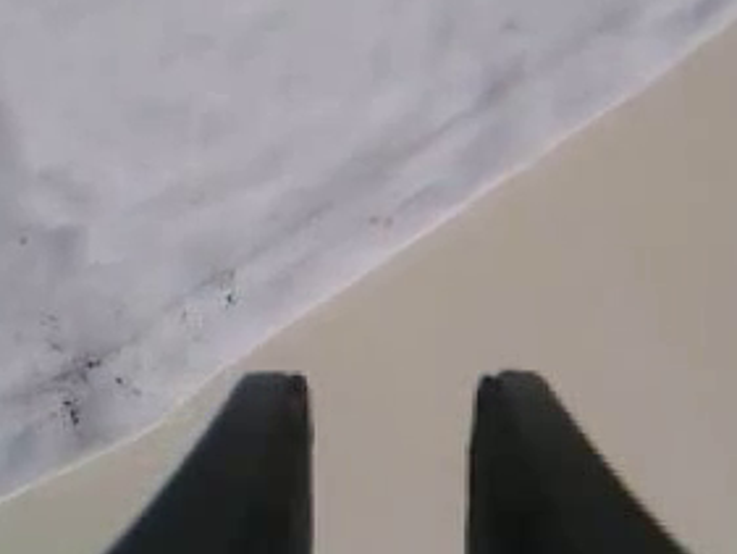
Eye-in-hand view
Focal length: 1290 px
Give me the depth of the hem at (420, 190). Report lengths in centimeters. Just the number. 32.4
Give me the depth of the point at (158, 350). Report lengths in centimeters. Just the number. 30.5
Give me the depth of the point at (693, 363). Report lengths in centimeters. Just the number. 36.3
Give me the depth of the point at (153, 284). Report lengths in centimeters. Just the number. 30.2
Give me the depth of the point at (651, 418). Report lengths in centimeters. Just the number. 36.0
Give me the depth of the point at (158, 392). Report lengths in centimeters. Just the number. 30.7
